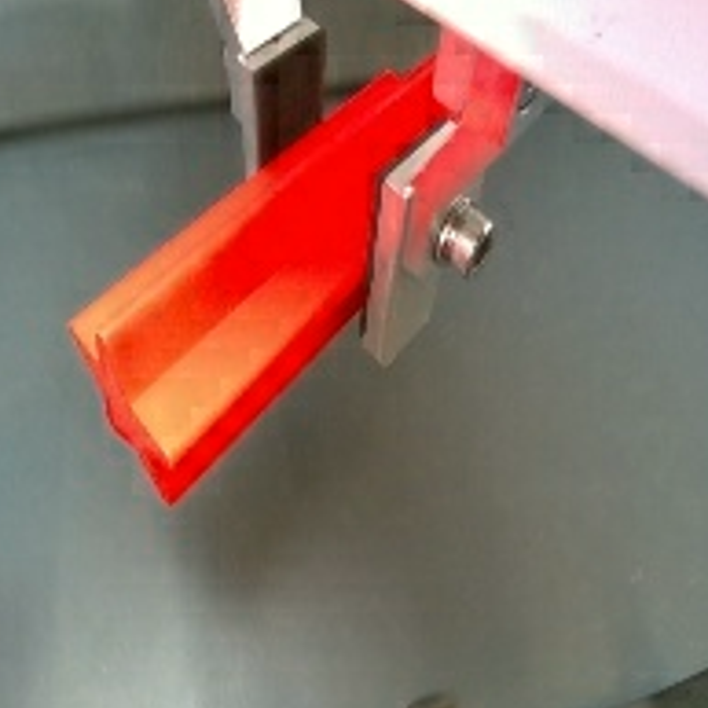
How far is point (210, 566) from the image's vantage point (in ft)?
0.523

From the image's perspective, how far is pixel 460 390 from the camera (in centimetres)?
19.7

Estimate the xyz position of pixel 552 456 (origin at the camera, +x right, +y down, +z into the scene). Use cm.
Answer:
(6.3, 2.5, 18.8)

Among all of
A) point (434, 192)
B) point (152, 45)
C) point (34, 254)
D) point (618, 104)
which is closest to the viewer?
point (618, 104)

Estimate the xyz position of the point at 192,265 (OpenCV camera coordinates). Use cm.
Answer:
(-3.2, -1.3, 11.4)

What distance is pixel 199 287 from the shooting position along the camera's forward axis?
4.56 inches

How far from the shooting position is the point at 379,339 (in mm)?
138

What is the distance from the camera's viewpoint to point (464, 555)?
169 mm

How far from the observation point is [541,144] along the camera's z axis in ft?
0.863

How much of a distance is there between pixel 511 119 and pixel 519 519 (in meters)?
0.099

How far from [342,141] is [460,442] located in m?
0.085

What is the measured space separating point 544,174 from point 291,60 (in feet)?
0.489

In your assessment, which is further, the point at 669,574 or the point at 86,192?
the point at 86,192

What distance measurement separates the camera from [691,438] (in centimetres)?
19.7

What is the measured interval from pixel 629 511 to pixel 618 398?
32 mm

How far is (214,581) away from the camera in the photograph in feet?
0.518

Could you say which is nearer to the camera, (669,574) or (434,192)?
(434,192)

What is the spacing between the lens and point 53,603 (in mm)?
150

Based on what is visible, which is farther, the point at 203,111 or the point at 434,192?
the point at 203,111

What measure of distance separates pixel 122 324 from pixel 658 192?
23.2 centimetres

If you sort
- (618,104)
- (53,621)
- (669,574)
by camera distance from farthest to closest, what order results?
(669,574)
(53,621)
(618,104)

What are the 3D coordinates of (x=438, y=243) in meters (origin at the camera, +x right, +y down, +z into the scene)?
(0.018, -0.017, 0.125)

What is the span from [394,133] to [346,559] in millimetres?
89
